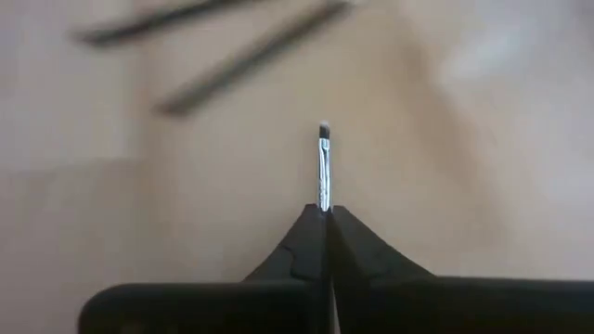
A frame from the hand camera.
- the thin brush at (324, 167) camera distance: 12.2 cm
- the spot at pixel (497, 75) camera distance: 15.6 cm
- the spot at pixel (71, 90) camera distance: 11.8 cm
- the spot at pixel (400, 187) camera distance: 12.4 cm
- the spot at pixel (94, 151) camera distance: 11.1 cm
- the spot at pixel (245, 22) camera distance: 14.3 cm
